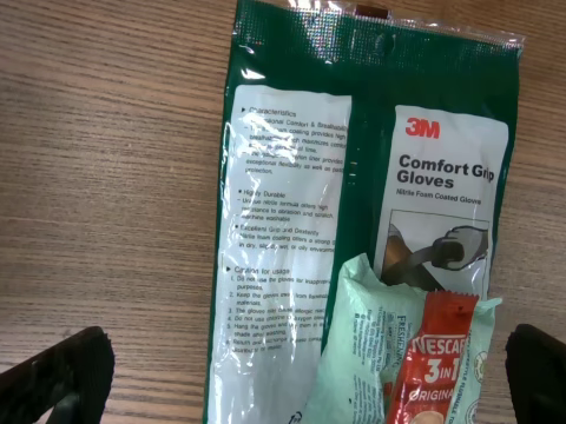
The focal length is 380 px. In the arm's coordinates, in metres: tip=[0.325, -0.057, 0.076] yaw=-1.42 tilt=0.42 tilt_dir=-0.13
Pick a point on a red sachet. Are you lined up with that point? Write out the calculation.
Red sachet: pixel (427, 376)
Going straight down, the gripper lands at: (289, 281)
Gap right in the picture ≈ 0.045 m
Gap up in the picture ≈ -0.024 m
Picture right, in the arm's axes = (cos(yaw), sin(yaw)) = (cos(-1.42), sin(-1.42)) = (0.150, -0.989)
Picture up, in the arm's axes = (-sin(yaw), cos(yaw)) = (0.989, 0.150)
Move = gap right * picture right + gap up * picture up = 0.045 * (0.150, -0.989) + (-0.024) * (0.989, 0.150) = (-0.017, -0.048) m
Target = tip + move = (0.325, -0.057) + (-0.017, -0.048) = (0.308, -0.105) m
Length of the move = sqrt((-0.017)^2 + (-0.048)^2) = 0.051 m
Lined up (within 0.02 m)? 0.051 >= 0.02, so no
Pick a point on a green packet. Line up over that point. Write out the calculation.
Green packet: pixel (373, 93)
Going straight down, the gripper lands at: (289, 281)
Gap right in the picture ≈ 0.038 m
Gap up in the picture ≈ 0.083 m
Picture right, in the arm's axes = (cos(yaw), sin(yaw)) = (cos(-1.42), sin(-1.42)) = (0.150, -0.989)
Picture up, in the arm's axes = (-sin(yaw), cos(yaw)) = (0.989, 0.150)
Move = gap right * picture right + gap up * picture up = 0.038 * (0.150, -0.989) + 0.083 * (0.989, 0.150) = (0.088, -0.025) m
Target = tip + move = (0.325, -0.057) + (0.088, -0.025) = (0.413, -0.082) m
Length of the move = sqrt(0.088^2 + (-0.025)^2) = 0.091 m
Lined up before moving (within 0.02 m)? 0.091 >= 0.02, so no
